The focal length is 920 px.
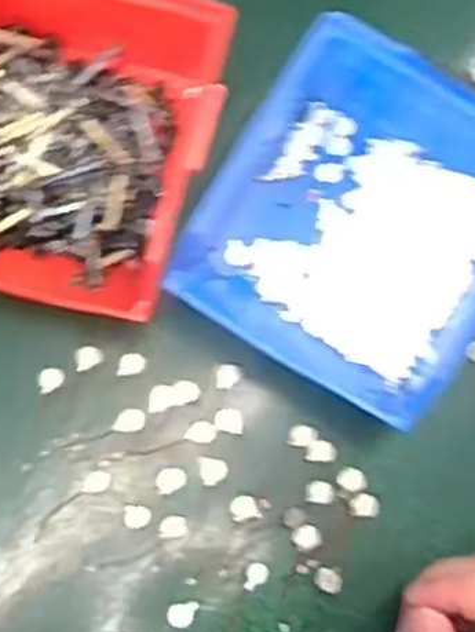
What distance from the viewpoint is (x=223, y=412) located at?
418 millimetres

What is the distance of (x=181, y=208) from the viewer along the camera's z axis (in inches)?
14.81

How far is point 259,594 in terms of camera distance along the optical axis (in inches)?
15.65

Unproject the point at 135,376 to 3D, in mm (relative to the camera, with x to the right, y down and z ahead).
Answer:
(-47, 28, 421)

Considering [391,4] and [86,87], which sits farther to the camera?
[391,4]

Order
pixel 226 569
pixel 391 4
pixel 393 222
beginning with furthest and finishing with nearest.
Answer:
pixel 391 4 → pixel 393 222 → pixel 226 569

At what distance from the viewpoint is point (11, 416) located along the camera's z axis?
0.41 meters

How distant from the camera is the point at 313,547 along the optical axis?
1.333ft

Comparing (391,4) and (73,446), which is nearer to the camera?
(73,446)

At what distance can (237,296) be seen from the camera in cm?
42.7

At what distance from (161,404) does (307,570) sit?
0.10 metres

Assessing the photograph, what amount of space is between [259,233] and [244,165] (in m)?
0.03

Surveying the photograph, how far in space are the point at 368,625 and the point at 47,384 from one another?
0.18 m

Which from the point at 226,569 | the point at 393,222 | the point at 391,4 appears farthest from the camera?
the point at 391,4

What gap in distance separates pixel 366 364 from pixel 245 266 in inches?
2.85

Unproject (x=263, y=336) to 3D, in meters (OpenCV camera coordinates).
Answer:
(0.012, 0.009, 0.417)

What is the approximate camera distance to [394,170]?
0.45 m

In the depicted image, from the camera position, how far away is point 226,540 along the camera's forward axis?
401mm

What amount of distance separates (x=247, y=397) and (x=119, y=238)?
0.09 meters

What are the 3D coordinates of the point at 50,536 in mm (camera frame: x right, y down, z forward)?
(-83, 97, 400)

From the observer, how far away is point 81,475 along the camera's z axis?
0.41m

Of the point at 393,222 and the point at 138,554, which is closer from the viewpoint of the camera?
the point at 138,554

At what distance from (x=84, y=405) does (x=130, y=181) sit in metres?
0.10
